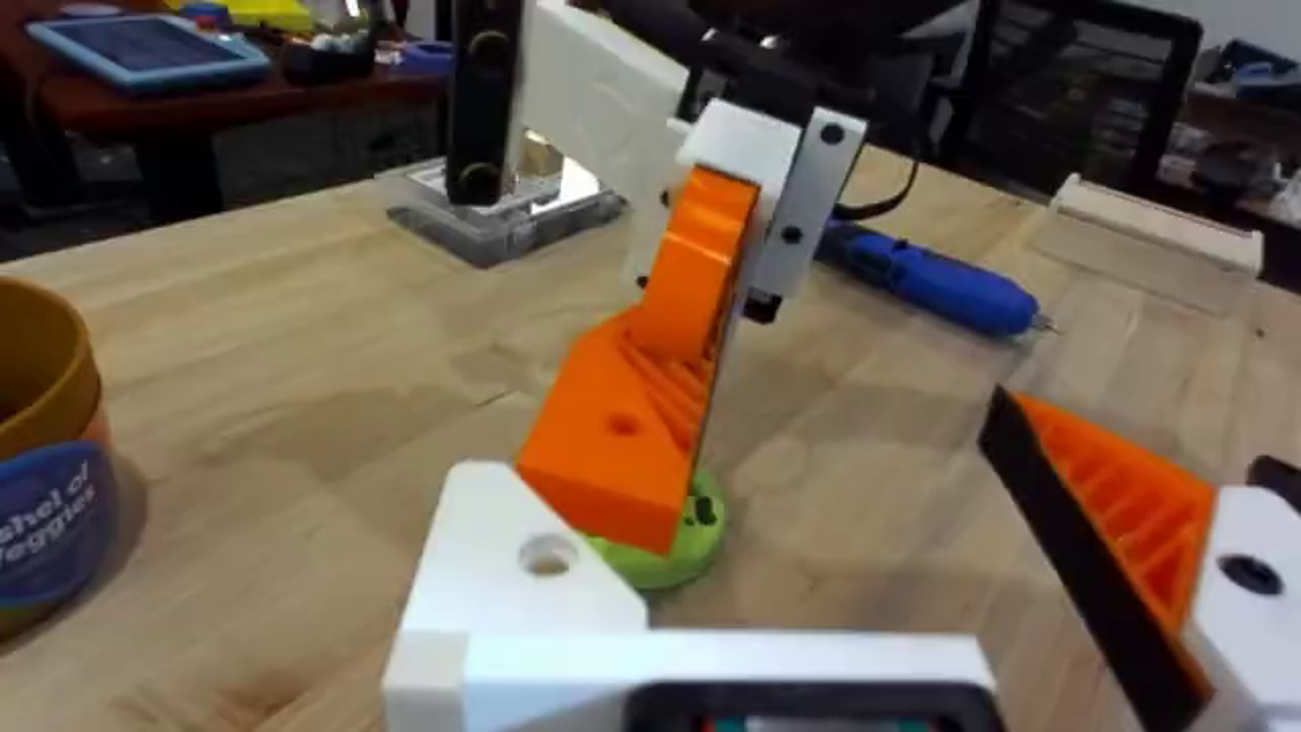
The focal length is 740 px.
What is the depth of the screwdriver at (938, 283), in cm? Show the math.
Actual size ~ 4.3 cm
Endpoints: (928, 310), (948, 259)
Size in the image = sqrt((948 - 928)**2 + (310 - 259)**2) = 55 px
Depth = focal length * actual size / size in the image = 740 * 4.3 / 55 = 57.9 cm
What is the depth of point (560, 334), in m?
0.51
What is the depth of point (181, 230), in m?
0.55
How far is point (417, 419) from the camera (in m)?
0.42
